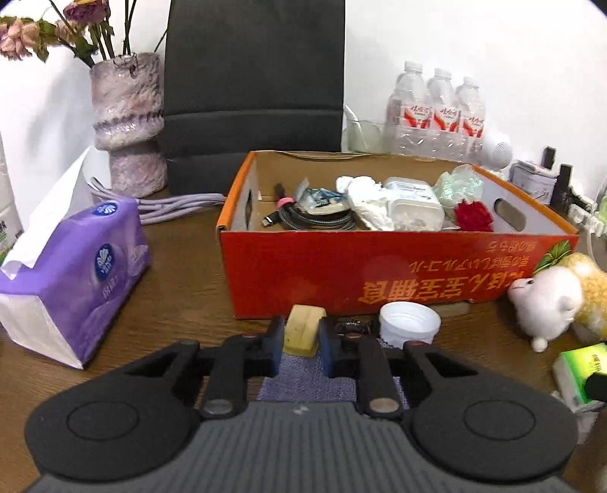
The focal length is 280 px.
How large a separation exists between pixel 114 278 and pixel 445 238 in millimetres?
239

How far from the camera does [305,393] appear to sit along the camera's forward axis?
0.454 feet

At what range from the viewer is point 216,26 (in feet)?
0.92

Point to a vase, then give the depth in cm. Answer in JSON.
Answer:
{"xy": [129, 121], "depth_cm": 33.4}

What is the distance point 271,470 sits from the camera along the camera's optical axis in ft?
0.13

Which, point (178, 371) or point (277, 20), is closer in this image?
point (178, 371)

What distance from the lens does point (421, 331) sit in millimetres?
156

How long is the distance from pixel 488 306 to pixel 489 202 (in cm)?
19.8

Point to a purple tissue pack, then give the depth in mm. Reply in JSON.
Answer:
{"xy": [72, 273], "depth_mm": 134}

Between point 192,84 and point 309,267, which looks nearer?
point 309,267

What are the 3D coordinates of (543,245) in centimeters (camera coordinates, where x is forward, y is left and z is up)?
(17.8, -20.6, 0.8)

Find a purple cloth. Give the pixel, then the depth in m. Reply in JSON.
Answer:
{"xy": [311, 379], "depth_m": 0.145}

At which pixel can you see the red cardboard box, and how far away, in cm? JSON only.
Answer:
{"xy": [398, 269], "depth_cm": 17.6}

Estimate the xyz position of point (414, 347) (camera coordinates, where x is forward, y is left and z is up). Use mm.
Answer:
(88, -38, -32)

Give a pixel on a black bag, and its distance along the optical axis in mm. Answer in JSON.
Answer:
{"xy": [254, 87], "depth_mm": 332}

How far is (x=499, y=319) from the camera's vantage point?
191mm

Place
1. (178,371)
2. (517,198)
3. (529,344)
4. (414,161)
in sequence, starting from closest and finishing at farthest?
(178,371)
(529,344)
(517,198)
(414,161)

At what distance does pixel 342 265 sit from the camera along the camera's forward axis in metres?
0.17

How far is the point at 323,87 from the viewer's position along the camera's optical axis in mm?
338

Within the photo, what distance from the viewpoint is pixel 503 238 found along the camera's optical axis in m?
0.17

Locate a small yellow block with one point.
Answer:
[304, 329]

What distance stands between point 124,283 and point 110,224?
50 mm

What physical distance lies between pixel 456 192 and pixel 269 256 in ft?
0.98
